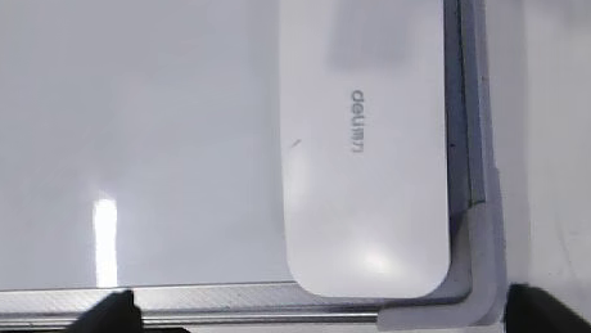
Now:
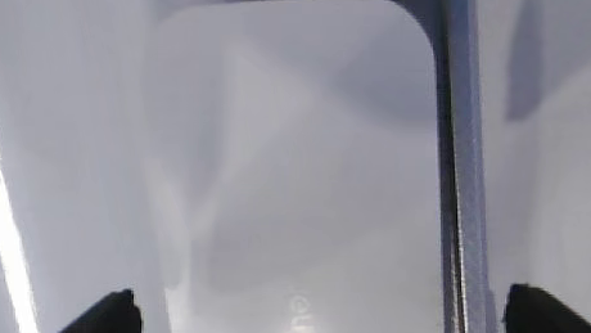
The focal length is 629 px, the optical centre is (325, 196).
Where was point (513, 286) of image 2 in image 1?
[509, 162]
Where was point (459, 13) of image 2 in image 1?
out of view
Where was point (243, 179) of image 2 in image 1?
[331, 39]
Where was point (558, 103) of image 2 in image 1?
[535, 34]
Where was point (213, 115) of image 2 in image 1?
[318, 4]
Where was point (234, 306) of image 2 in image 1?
[319, 116]
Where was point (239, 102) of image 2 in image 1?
out of view
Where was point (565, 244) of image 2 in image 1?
[545, 132]
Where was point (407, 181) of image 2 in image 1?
[425, 38]
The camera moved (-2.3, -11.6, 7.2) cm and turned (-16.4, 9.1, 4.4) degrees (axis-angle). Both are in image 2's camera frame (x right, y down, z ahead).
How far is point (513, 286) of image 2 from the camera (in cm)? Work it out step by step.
In image 1: (509, 162)
Lens distortion: small
Corrected for the turn = (509, 162) rotated by (16.4, -9.1, -4.4) degrees = (401, -33)
Shift in y = -33 − 286 = -319 px
Pixels from centre = -33 − 196 = -229 px
Depth = (focal length × move down − pixels from centre × move ahead) / shift = (629 × (-11.6) − (-229) × 7.2) / (-319) = (-7296.4 − (-1648.8)) / (-319) = -5647.6 / (-319) = 17.7 cm
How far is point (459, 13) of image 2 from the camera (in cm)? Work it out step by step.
In image 1: out of view, so can't triangulate
Estimated depth ≈ 14.9 cm
